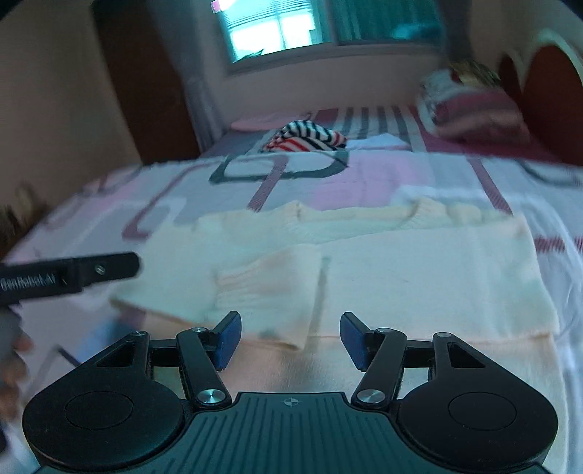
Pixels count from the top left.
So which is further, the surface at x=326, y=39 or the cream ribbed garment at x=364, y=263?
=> the surface at x=326, y=39
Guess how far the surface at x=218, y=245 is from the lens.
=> 12.4 in
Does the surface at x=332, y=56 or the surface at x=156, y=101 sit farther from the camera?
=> the surface at x=156, y=101
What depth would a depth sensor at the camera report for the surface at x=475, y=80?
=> 35.0 in
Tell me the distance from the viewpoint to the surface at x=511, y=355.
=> 5.6 in
